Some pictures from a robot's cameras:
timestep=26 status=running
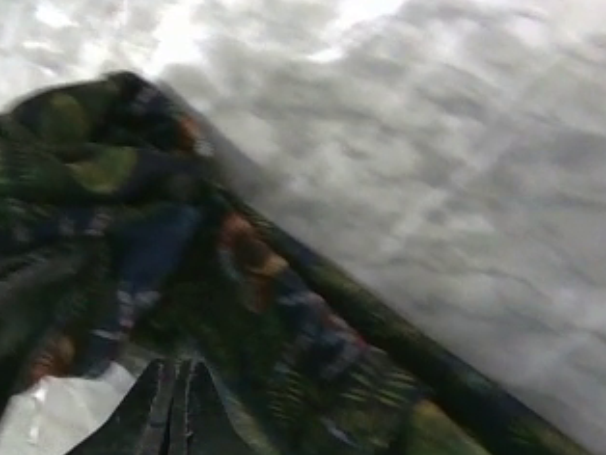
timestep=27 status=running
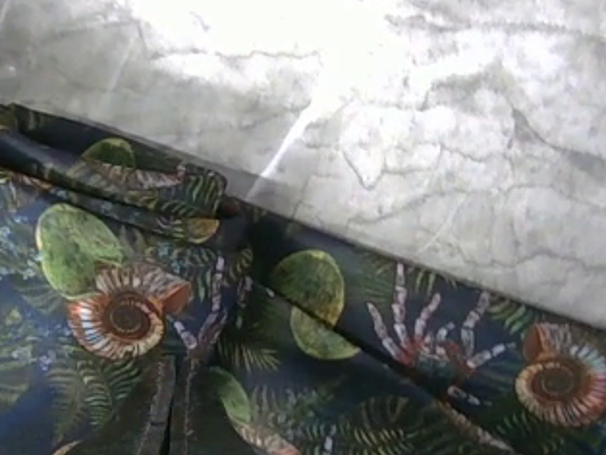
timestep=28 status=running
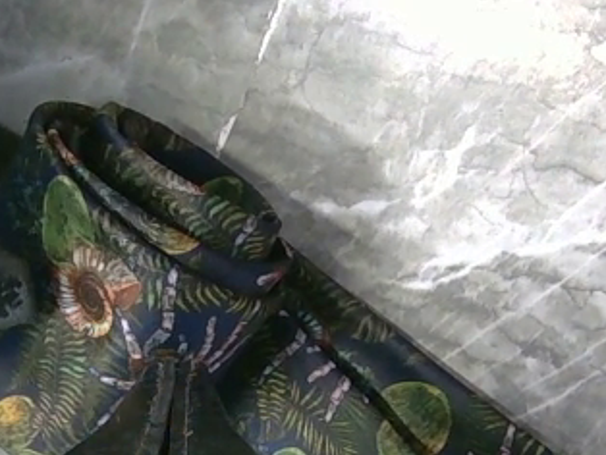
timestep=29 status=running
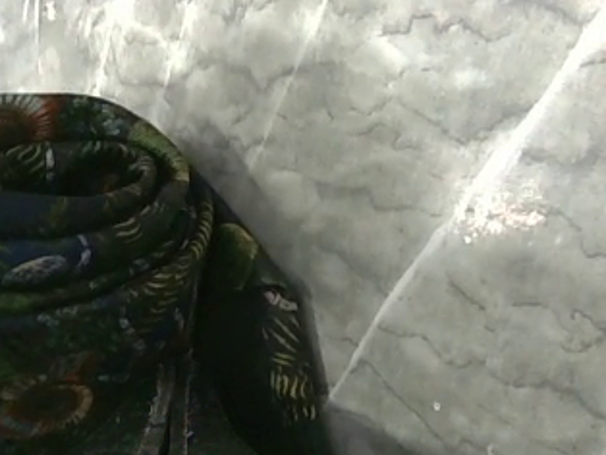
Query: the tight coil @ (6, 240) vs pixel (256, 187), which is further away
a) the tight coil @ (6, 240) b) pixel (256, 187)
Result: b)
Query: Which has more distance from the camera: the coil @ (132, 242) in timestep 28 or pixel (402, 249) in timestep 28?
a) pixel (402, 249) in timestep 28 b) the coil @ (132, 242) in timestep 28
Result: a)
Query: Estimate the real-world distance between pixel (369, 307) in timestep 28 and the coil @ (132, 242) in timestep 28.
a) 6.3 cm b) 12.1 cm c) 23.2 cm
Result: a)
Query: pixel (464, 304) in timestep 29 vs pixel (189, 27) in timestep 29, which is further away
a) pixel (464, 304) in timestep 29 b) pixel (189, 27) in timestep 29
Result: b)
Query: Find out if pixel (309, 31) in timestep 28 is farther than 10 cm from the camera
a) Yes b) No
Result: a)
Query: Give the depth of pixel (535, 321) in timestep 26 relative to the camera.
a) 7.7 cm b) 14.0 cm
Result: b)
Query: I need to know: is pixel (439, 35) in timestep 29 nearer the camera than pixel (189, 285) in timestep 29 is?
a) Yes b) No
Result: a)
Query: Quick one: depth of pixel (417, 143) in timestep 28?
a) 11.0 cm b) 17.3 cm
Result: b)
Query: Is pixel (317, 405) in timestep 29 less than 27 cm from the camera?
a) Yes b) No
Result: a)
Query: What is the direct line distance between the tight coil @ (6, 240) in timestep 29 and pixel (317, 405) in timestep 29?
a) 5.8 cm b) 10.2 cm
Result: a)
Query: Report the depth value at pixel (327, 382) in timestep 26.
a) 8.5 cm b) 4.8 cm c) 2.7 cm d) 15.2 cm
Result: d)
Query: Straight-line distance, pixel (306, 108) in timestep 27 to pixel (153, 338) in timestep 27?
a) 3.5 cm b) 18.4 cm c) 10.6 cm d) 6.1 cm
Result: d)
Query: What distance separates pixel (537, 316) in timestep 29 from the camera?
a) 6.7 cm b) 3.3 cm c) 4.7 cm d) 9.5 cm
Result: d)
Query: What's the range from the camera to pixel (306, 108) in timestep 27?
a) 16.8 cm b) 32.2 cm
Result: a)
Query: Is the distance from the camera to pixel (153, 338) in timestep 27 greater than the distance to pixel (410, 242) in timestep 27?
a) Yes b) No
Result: b)
